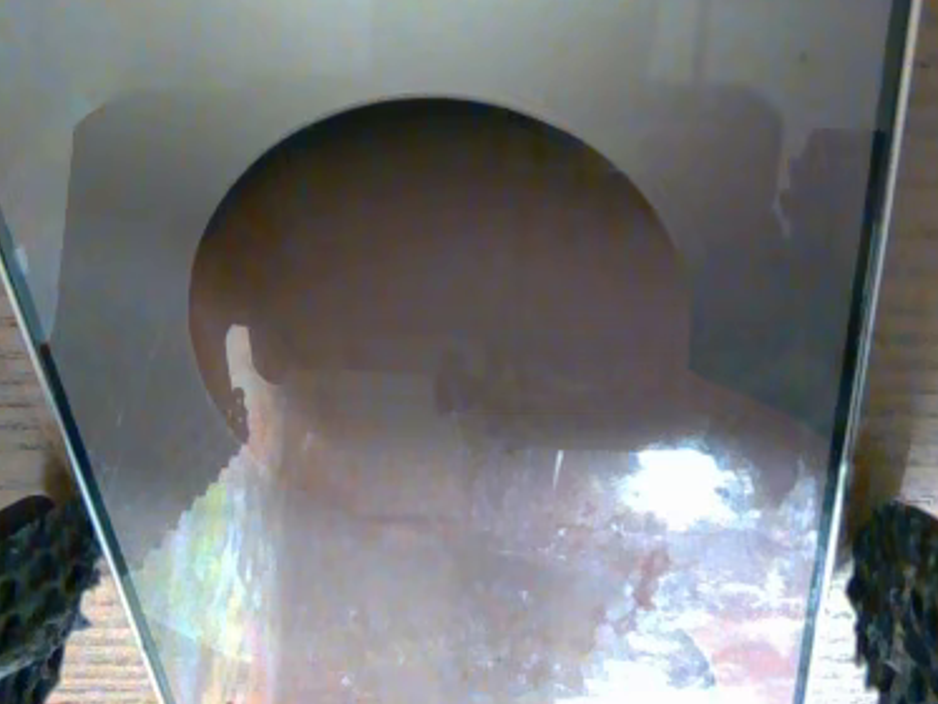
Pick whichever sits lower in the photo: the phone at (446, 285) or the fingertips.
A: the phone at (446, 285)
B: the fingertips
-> B
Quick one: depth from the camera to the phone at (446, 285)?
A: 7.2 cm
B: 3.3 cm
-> A
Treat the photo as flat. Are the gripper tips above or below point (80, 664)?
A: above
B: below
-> A
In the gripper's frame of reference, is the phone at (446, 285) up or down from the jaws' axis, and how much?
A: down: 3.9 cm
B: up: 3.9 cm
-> B
